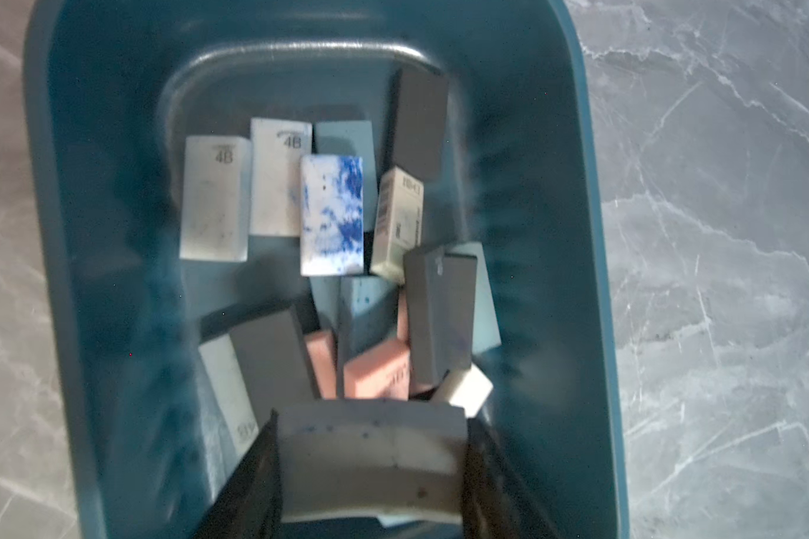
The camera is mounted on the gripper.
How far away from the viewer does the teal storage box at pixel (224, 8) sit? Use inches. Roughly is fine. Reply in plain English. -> The teal storage box at pixel (224, 8) sits 6 inches from the camera.
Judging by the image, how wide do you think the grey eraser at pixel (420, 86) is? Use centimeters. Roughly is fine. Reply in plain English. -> The physical width of the grey eraser at pixel (420, 86) comes out to 2 centimeters.
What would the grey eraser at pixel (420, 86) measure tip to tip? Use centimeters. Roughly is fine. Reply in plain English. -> Measured along its longest side, the grey eraser at pixel (420, 86) is about 5 centimeters.
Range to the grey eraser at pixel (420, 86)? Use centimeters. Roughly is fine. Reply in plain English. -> From the viewpoint of this photo, the grey eraser at pixel (420, 86) is 18 centimeters away.
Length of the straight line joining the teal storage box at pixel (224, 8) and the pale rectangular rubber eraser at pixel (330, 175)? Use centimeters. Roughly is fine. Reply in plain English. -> distance from the teal storage box at pixel (224, 8) to the pale rectangular rubber eraser at pixel (330, 175) is roughly 7 centimeters
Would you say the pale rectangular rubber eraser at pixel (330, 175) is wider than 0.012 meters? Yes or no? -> yes
